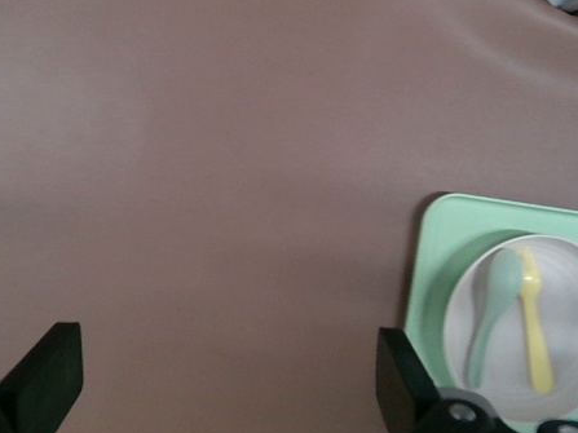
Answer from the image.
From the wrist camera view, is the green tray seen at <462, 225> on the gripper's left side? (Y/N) N
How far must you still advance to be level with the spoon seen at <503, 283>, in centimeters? Close to 33 cm.
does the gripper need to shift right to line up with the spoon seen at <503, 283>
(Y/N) Y
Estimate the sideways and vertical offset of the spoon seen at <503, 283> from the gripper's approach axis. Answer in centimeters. Move 25 cm right and 9 cm down.
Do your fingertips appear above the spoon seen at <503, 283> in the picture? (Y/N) N.
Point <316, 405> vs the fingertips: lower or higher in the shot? Point <316, 405> is lower in the shot.
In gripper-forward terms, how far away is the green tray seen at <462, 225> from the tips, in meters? About 0.35 m along the axis.
